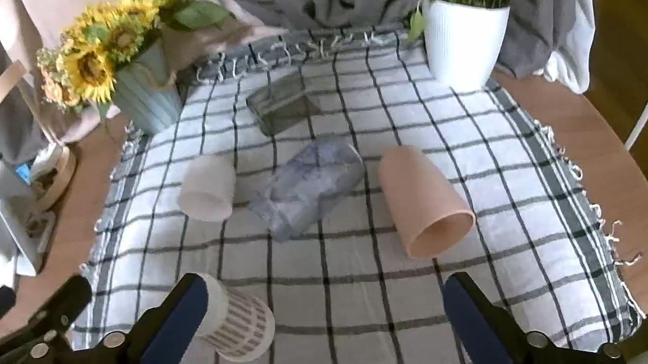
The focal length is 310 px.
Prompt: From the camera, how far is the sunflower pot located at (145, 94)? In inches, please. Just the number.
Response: 17.2

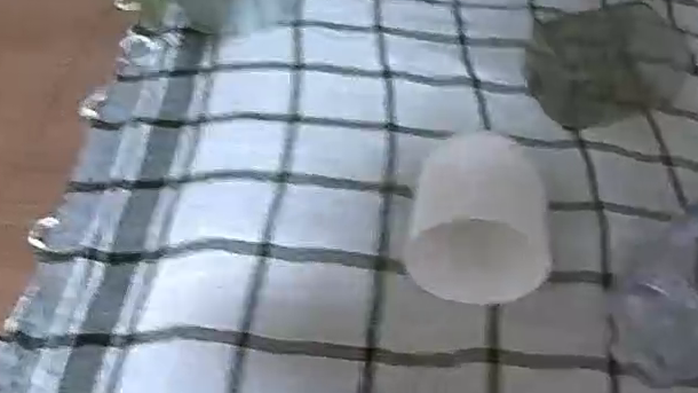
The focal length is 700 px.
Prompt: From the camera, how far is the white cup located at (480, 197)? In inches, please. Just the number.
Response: 12.1

